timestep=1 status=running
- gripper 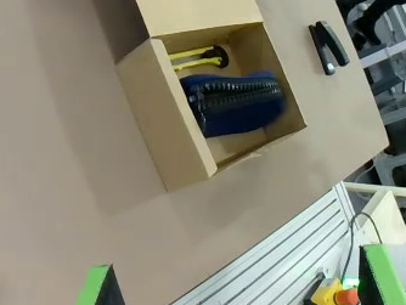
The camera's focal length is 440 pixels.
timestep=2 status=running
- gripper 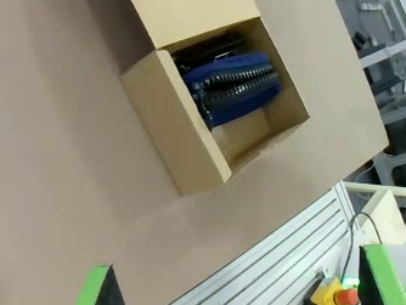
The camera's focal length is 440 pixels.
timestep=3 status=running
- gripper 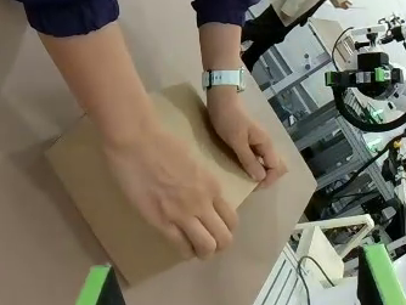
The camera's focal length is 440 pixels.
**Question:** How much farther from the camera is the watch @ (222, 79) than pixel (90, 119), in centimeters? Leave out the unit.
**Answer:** 17.7

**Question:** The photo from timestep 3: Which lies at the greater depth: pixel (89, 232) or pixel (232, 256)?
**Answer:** pixel (232, 256)

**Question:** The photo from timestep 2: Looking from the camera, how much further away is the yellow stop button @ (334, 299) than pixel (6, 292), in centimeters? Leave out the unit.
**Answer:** 46.3

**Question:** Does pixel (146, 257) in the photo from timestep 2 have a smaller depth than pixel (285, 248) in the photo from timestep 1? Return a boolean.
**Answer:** True

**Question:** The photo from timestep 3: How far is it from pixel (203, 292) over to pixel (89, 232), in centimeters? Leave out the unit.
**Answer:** 18.8

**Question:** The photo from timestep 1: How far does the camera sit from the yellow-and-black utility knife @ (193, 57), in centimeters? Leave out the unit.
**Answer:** 66.4

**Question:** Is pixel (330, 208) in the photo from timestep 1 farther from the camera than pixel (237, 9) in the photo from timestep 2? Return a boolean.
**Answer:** True

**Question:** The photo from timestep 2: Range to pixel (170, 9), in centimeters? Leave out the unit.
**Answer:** 54.2

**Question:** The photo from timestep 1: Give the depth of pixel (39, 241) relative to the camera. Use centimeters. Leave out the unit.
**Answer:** 44.6

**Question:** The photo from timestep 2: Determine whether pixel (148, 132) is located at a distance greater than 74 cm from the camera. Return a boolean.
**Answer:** False

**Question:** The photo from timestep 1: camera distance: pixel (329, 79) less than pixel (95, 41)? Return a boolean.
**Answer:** False

